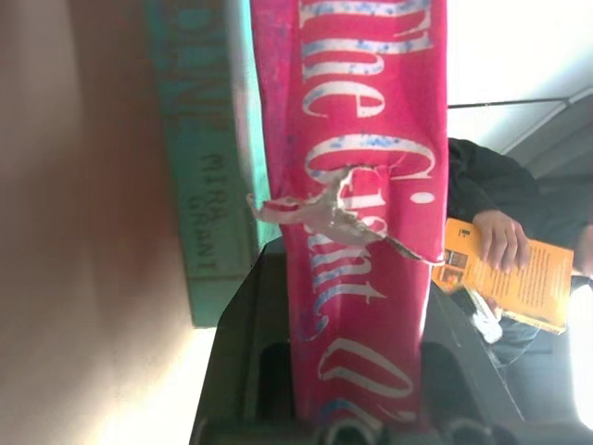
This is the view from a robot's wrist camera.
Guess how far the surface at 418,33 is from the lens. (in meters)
Looks like 0.056 m.

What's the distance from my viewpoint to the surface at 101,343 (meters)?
0.100 m.

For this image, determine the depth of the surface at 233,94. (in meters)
That's 0.143 m.

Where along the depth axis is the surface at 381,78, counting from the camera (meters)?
About 0.057 m.

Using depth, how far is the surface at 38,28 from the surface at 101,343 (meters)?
Around 0.080 m.

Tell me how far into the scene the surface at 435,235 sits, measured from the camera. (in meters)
Depth: 0.057 m.

